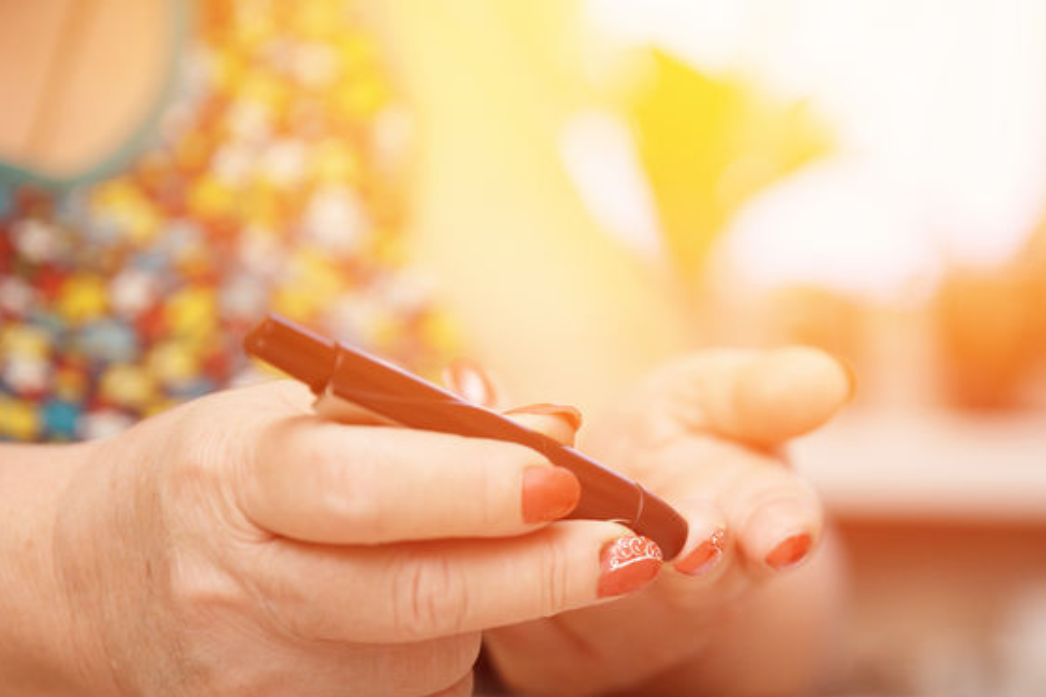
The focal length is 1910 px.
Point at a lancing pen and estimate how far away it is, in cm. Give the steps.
Pixel: (456, 421)
Opposite edges: (254, 327), (684, 529)
Apparent size = √((684 - 254)² + (529 - 327)²) = 475 px
True size ≈ 9.1 cm
Depth = focal length × true size / apparent size = 1910 × 9.1 / 475 = 36.6 cm
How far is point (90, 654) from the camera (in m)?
0.44
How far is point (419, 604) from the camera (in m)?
0.38
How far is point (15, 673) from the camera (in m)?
0.46
